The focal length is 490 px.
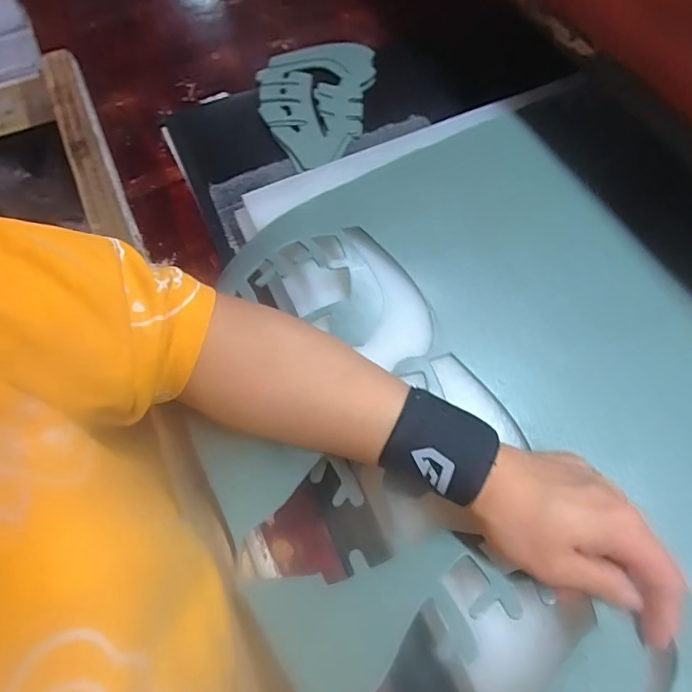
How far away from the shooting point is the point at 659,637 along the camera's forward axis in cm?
24.0

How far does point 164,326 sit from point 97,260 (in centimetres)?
4.3

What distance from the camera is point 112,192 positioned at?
487mm

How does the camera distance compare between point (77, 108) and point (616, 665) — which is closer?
point (616, 665)

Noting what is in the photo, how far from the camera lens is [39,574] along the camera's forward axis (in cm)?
16.9

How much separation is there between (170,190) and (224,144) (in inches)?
3.23

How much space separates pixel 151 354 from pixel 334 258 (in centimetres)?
17.1

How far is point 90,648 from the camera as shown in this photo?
17.4cm

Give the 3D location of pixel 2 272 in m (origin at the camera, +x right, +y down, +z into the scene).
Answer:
(-0.139, -0.030, 0.201)

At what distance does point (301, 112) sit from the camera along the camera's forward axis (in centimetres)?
52.9

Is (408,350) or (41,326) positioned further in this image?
(408,350)

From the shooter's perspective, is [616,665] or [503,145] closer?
[616,665]

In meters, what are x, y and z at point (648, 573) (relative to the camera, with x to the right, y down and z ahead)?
(0.146, 0.110, 0.235)

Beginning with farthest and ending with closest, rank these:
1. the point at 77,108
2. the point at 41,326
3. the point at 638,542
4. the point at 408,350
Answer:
1. the point at 77,108
2. the point at 408,350
3. the point at 638,542
4. the point at 41,326

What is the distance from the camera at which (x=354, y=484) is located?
0.32m

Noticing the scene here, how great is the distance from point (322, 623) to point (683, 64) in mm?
490

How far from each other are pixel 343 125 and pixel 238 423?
362 millimetres

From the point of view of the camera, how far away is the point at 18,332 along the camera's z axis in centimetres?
19.7

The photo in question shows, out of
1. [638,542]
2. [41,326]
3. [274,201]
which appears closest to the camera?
[41,326]

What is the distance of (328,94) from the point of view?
0.53m

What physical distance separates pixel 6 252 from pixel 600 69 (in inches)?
19.00

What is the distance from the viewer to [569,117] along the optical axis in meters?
0.46

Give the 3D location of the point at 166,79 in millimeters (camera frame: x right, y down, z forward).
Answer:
(-210, -310, 582)
